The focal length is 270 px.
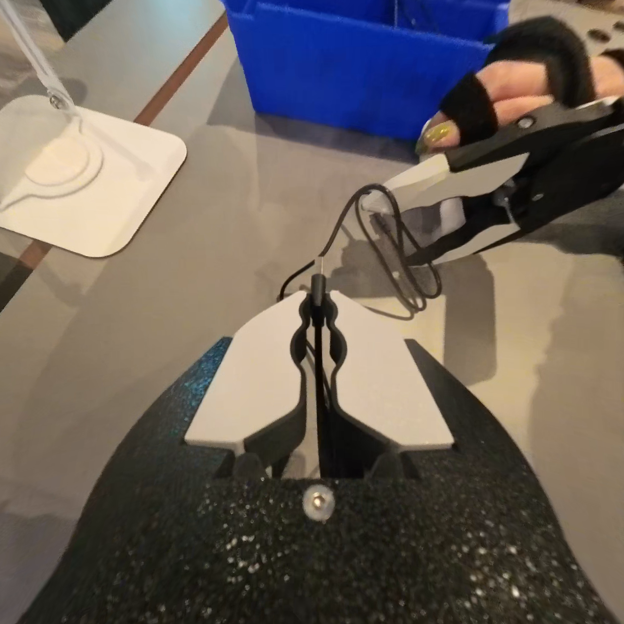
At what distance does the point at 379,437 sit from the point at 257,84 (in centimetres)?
37.5

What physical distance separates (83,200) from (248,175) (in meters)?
0.168

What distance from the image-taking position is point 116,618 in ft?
0.124

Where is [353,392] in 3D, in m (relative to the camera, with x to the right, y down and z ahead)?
(0.012, 0.022, 0.076)

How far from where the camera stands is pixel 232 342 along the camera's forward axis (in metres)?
0.094

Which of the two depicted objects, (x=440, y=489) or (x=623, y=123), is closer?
(x=440, y=489)

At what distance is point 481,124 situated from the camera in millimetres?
155

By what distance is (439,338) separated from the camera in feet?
0.815

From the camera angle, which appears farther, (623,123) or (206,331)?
(206,331)

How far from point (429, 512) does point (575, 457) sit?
0.888 feet

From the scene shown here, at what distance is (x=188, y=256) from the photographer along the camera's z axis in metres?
0.269

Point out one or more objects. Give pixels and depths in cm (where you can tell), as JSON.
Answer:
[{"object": "grey desk", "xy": [202, 255], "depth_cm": 27.0}, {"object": "black usb cable", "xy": [402, 234]}]

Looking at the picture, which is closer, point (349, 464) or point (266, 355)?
point (266, 355)

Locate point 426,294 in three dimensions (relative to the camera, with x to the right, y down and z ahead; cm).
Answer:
(11.1, -1.7, 26.2)

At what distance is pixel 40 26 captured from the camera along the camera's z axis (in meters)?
1.494

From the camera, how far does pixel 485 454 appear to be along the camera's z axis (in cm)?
6.1

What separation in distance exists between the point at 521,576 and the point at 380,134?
387 mm

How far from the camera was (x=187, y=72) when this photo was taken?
357 mm
